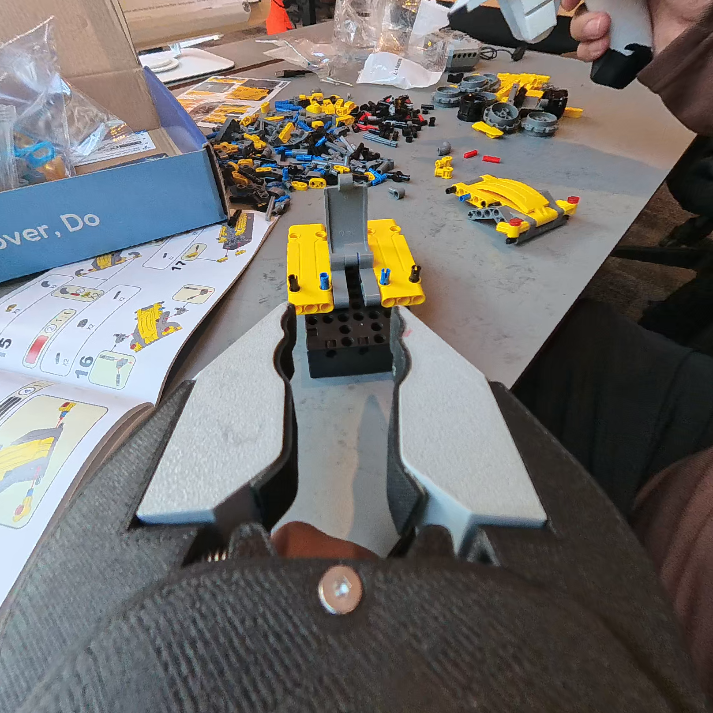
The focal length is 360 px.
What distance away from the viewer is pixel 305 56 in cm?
45.2

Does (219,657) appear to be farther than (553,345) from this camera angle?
No

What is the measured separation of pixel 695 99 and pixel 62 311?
47.6 centimetres

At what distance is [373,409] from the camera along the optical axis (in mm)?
181

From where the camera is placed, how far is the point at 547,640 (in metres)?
0.048

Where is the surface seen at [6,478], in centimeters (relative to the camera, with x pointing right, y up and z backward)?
(-13.8, -4.8, -13.8)

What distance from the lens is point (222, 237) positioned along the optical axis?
0.264 meters

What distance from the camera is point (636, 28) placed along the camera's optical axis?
0.901 feet

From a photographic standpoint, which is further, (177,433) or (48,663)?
(177,433)

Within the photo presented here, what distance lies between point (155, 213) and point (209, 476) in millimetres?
244

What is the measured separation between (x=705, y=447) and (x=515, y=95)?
1.353 feet

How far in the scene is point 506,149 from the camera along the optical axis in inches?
14.44

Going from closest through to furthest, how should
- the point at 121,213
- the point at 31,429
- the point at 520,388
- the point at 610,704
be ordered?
the point at 610,704 → the point at 31,429 → the point at 121,213 → the point at 520,388

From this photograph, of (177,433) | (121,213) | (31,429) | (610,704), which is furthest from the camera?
(121,213)

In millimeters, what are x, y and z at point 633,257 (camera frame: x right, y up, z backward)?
(877, 319, -1147)

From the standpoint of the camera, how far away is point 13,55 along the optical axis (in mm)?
177

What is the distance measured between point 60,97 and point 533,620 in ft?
1.189

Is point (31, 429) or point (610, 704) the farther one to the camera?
point (31, 429)

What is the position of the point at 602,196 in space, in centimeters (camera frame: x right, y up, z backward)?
(21.2, 14.1, -31.0)

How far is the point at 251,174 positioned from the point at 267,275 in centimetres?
14.5

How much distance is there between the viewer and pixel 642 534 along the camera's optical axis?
0.219m

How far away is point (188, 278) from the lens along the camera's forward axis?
0.757 ft

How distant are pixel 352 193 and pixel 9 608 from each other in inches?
8.62
